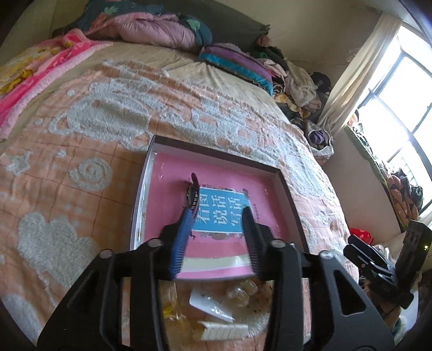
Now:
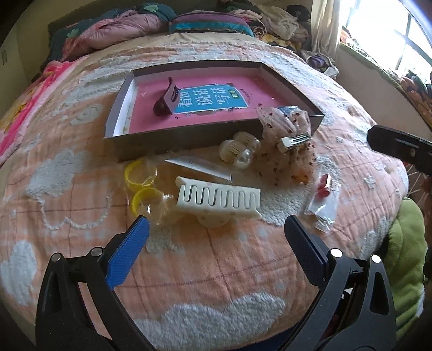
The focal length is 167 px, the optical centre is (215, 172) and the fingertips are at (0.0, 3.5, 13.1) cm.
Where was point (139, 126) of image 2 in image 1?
[155, 234]
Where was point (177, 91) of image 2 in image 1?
[197, 194]
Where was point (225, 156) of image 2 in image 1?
[230, 299]
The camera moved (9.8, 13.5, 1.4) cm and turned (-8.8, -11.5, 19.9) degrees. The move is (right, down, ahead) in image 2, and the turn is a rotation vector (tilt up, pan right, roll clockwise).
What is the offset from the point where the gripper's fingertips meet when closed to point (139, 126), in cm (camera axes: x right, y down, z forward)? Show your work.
In image 1: (155, 234)
Lens distortion: too large to triangulate
Depth by eye ≈ 21.4 cm
Right of the camera ≈ -10.8 cm
Down from the camera ≈ -6.6 cm
Offset = (right, down, depth) − fingertips = (-10.8, -6.6, 21.4) − (0.0, 3.5, 13.1) = (-10.8, -10.1, 8.3) cm
If I closed now, would that point be between the fingertips? no
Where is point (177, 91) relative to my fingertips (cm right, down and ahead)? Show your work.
In image 1: (197, 194)
Lens distortion: too large to triangulate
Depth by eye ≈ 25.1 cm
Right of the camera ≈ -6.4 cm
Down from the camera ≈ -13.6 cm
Offset = (right, down, depth) − fingertips = (-6.4, -13.6, 25.1) − (0.0, 3.5, 13.1) = (-6.4, -17.1, 12.0) cm
If I closed now, would that point be between the fingertips? no
